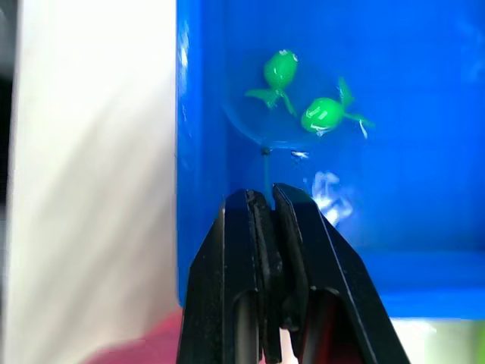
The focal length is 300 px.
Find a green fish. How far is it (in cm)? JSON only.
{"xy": [280, 68], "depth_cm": 16.4}
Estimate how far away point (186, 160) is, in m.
0.104
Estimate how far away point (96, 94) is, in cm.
22.8
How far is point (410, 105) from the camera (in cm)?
17.9
